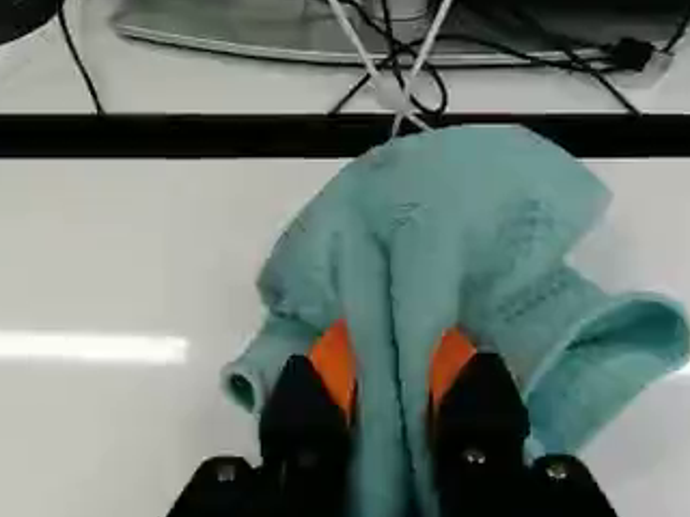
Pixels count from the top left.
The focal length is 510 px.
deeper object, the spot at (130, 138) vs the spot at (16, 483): spot at (130, 138)
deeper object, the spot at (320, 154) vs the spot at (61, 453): spot at (320, 154)
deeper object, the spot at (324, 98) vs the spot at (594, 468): spot at (324, 98)
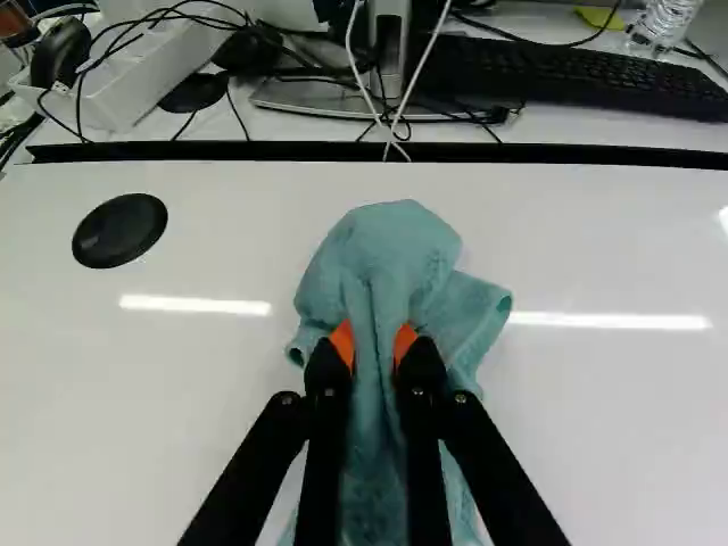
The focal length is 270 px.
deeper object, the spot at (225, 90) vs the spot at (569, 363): spot at (225, 90)
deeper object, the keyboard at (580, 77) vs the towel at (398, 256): keyboard
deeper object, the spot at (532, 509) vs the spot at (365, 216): spot at (365, 216)
